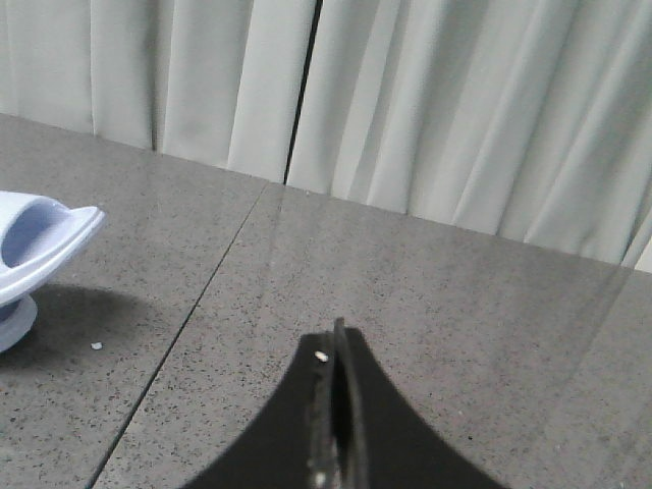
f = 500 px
### Farther one, the spot at pixel (256, 248) or the spot at pixel (214, 113)?
spot at pixel (214, 113)

### what is distance of the spot at pixel (492, 262) to the camera
In inches, please.
26.4

### Work out how far the spot at pixel (214, 113) is from the spot at pixel (153, 222). In inches, please.
9.0

### What's the distance from my viewpoint to the spot at pixel (153, 222), in inches?
22.1

### Estimate the camera's range to the spot at pixel (229, 196). In inches, please.
26.4

### Which is closer to where the photo was taken from, the spot at pixel (580, 57) or the spot at pixel (266, 372)?
spot at pixel (266, 372)

